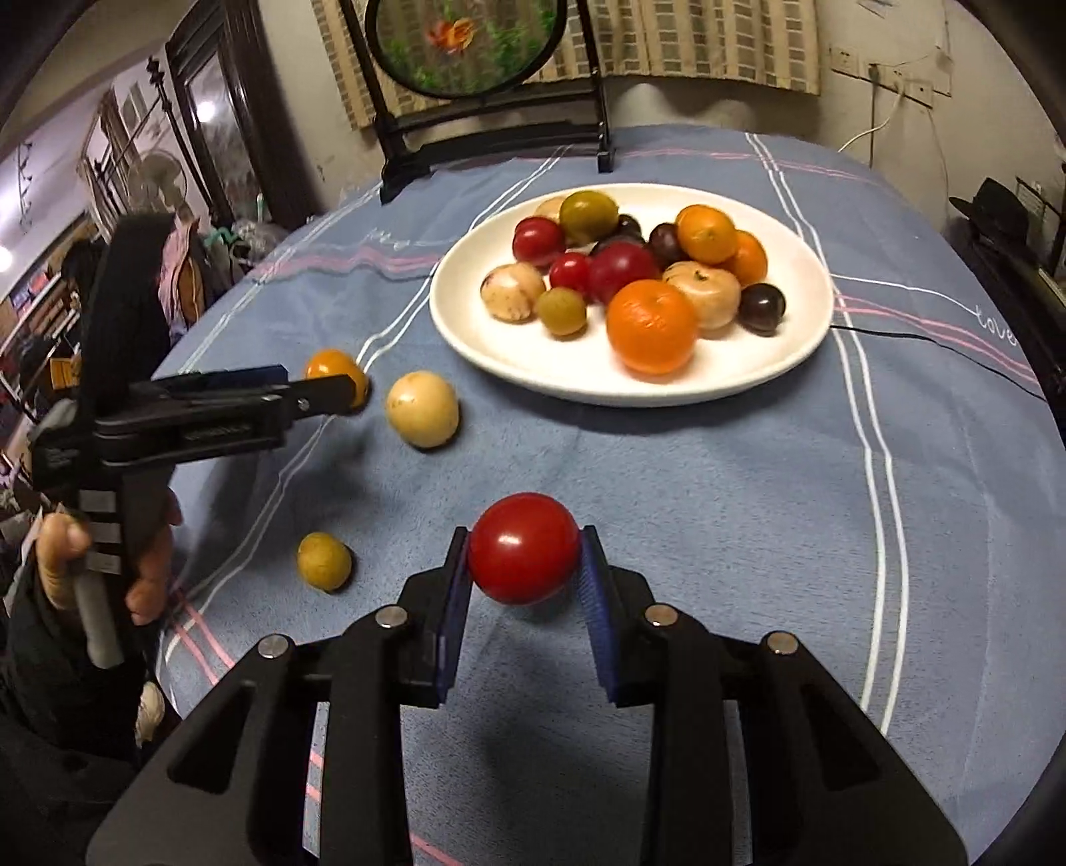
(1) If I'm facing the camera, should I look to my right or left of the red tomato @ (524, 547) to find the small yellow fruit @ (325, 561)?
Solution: right
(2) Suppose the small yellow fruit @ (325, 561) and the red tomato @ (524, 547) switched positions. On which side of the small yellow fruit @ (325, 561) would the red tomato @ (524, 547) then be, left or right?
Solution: left
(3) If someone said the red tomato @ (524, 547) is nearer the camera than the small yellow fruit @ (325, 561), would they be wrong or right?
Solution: right
